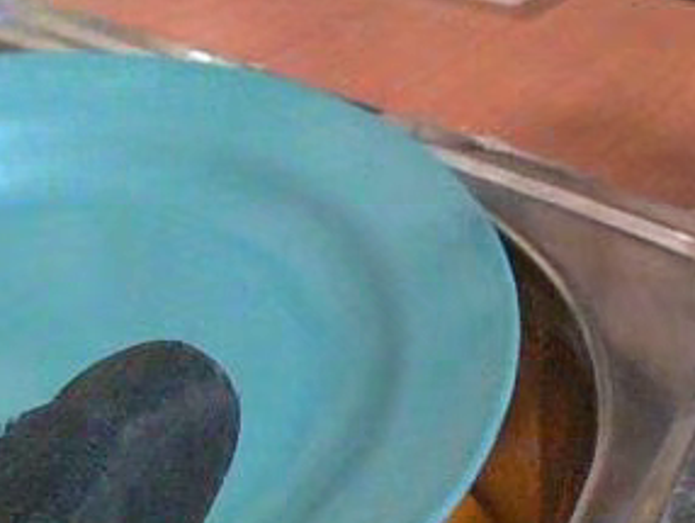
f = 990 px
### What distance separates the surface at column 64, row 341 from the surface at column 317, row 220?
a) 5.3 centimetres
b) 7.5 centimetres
b) 7.5 centimetres

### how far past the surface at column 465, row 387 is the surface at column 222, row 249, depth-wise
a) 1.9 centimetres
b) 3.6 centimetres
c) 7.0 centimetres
c) 7.0 centimetres

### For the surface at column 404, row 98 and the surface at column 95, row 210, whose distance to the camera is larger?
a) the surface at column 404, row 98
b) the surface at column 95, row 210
a) the surface at column 404, row 98

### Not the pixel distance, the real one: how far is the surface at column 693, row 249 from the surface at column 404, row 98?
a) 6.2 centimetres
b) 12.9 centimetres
b) 12.9 centimetres

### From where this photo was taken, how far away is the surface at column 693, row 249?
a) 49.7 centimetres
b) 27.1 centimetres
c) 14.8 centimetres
b) 27.1 centimetres

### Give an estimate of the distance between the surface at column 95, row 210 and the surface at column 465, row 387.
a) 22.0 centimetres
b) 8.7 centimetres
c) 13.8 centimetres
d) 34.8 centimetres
c) 13.8 centimetres

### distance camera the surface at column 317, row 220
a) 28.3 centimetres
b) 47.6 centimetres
a) 28.3 centimetres

